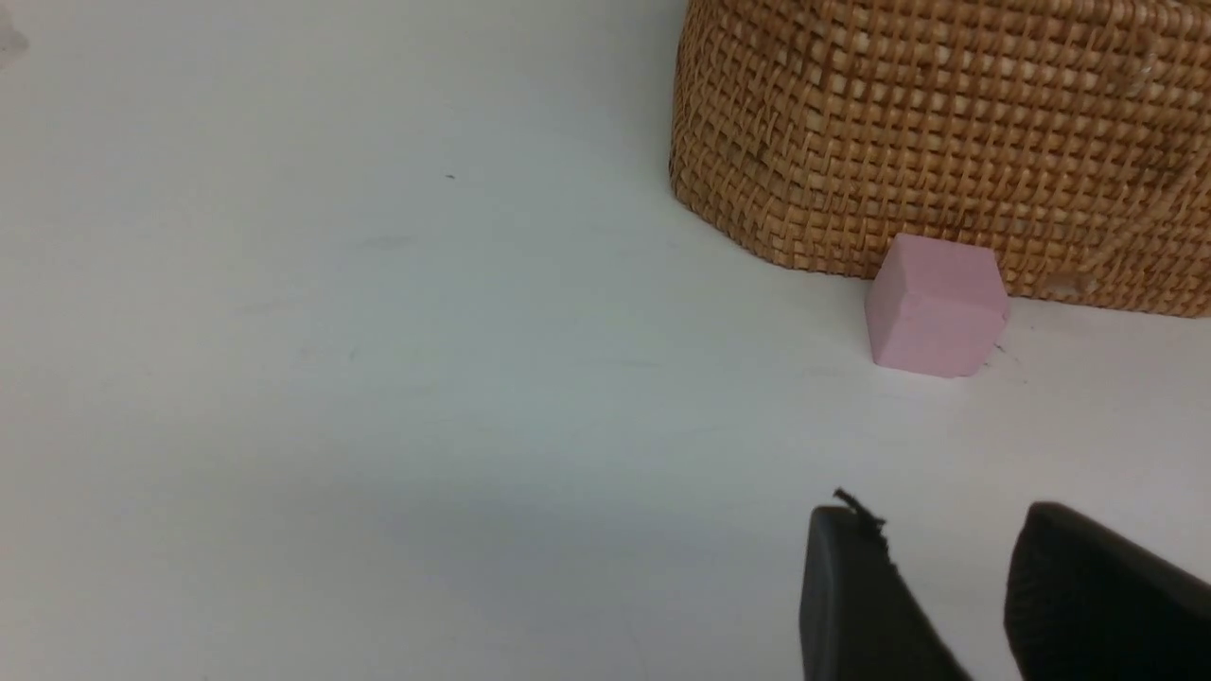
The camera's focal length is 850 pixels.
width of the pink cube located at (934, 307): 51 mm
